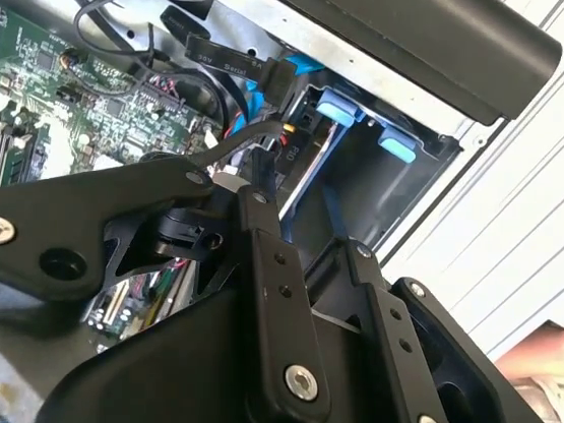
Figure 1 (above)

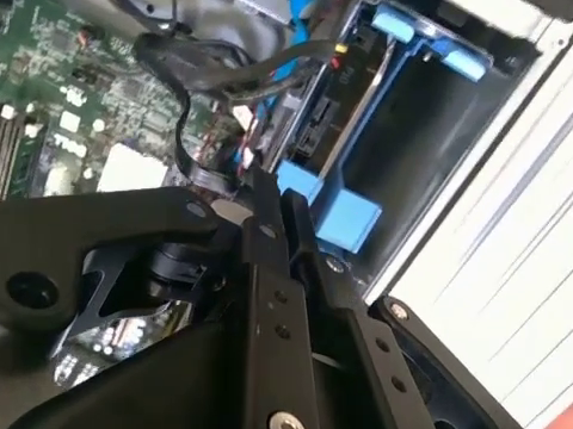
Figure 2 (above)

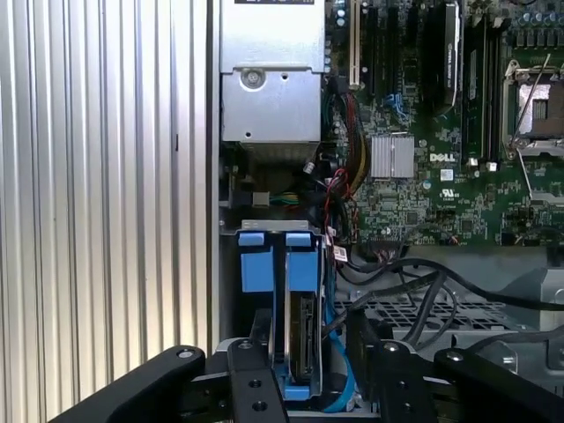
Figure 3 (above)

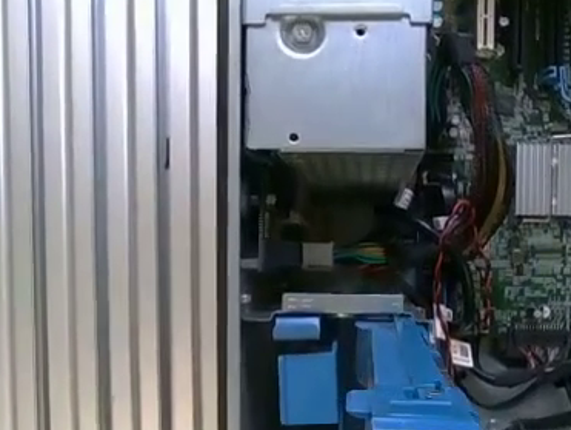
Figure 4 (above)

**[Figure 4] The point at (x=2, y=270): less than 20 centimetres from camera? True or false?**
false

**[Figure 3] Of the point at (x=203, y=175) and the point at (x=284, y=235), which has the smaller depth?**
Looks like the point at (x=284, y=235).

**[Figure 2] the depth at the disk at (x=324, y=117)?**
Roughly 20.9 centimetres from the viewpoint.

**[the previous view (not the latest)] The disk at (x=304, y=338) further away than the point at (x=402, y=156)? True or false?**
false

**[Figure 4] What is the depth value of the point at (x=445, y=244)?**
Approximately 28.2 centimetres.

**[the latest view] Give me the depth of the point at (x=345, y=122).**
About 21.4 centimetres from the camera.

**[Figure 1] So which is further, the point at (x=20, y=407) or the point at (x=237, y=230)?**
The more distant is the point at (x=237, y=230).

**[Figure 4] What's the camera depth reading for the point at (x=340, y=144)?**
It's about 21.4 centimetres away.

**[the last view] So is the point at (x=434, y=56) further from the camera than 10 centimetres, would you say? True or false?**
true

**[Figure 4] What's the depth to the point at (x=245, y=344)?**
Depth: 22.8 centimetres.

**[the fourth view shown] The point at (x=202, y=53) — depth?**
I'd estimate 39.2 centimetres.

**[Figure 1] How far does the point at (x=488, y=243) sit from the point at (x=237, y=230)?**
Straight line: 33.9 centimetres.

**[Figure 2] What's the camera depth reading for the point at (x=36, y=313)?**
6.6 centimetres from the camera.

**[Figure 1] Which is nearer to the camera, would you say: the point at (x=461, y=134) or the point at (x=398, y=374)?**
The point at (x=398, y=374) is closest.

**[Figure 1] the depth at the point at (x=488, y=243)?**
I'd say 37.6 centimetres.

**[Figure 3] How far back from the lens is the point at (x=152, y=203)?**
It's roughly 38.2 centimetres from the lens.

